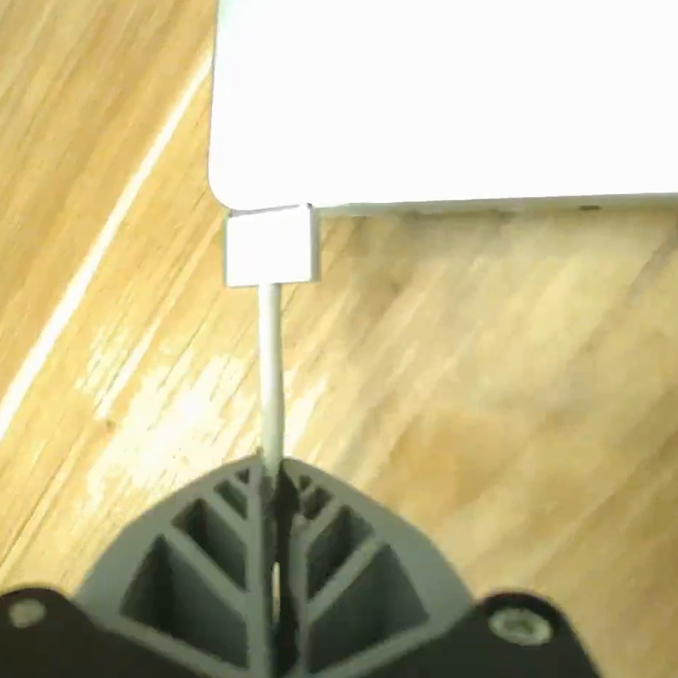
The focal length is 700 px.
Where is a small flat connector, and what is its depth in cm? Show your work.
Pixel: (272, 248)
Endpoints: (267, 210), (273, 284)
Size in pixels = √((273 - 267)² + (284 - 210)²) = 74 px
Real size ≈ 1.3 cm
Depth = focal length × real size / size in pixels = 700 × 1.3 / 74 = 12.3 cm
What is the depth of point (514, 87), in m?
0.12
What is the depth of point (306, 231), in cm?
11.7
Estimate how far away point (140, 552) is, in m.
0.09
